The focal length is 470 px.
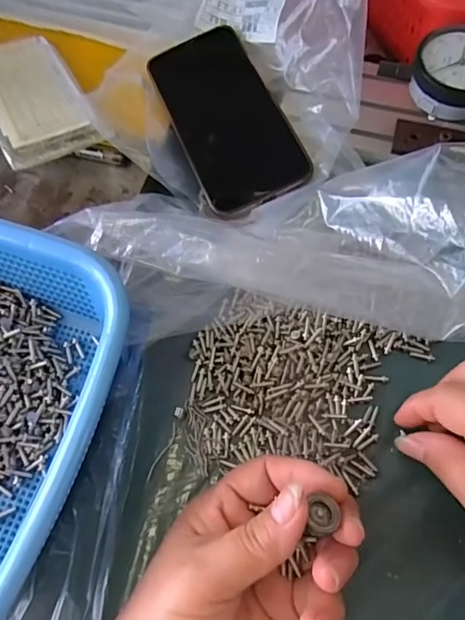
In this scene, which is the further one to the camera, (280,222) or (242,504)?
(280,222)

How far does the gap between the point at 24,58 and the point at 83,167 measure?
0.116m

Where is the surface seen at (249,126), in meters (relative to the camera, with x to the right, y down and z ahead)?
(0.013, -0.135, 0.347)

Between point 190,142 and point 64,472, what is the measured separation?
243mm

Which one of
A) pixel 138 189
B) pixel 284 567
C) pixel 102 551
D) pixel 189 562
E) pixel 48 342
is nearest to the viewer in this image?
pixel 189 562

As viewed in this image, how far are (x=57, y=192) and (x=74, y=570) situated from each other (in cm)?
24.4

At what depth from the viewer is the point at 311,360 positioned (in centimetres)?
29.9

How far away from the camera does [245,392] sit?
0.294m

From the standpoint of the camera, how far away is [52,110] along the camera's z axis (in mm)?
348

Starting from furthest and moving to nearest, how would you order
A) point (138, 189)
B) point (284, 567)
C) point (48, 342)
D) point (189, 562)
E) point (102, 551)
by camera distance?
point (138, 189), point (48, 342), point (102, 551), point (284, 567), point (189, 562)

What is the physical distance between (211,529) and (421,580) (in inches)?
4.76

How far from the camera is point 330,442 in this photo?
0.279 m

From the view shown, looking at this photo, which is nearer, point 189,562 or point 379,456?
point 189,562

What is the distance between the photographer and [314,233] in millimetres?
309

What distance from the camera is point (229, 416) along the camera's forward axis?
0.290m

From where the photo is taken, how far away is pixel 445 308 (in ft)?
1.023

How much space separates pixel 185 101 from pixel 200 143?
4.0 cm

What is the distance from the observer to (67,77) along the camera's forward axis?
366 millimetres

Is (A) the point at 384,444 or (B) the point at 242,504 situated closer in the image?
(B) the point at 242,504

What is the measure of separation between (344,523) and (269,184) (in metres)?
0.221

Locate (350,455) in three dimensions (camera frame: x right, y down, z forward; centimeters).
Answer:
(7.0, 8.6, 27.9)

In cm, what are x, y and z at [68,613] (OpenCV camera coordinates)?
(-8.6, 15.9, 24.7)

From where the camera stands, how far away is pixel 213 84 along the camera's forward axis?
0.361 meters
